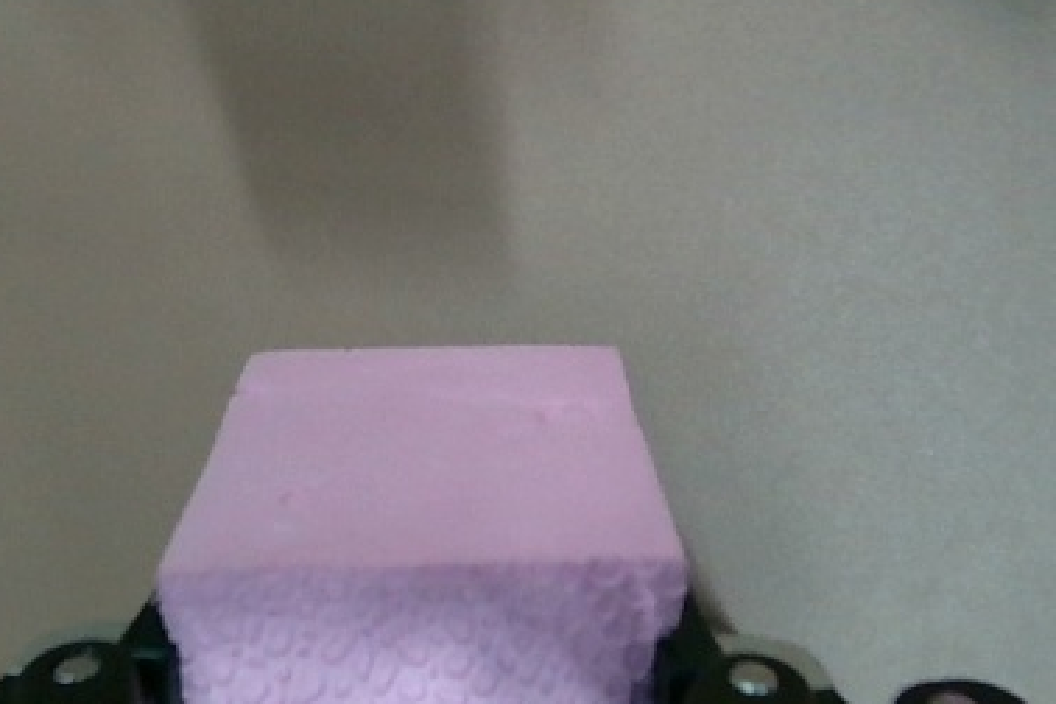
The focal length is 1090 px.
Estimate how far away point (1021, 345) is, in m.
0.277
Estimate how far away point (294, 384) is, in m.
0.164
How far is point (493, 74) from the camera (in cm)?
27.3
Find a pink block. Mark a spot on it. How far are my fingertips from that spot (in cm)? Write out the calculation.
Where the fingertips would meet: at (438, 608), depth ≈ 16.4 cm
Pink block: at (420, 579), depth ≈ 11.8 cm
Forward = object depth - fingertip depth = 11.8 - 16.4 = -4.6 cm
Right of the fingertips ≈ 0.1 cm
Down from the fingertips ≈ -2.1 cm
Distance = sqrt(forward^2 + right^2 + down^2) = sqrt((-4.6)^2 + 0.1^2 + (-2.1)^2) = 5.1 cm
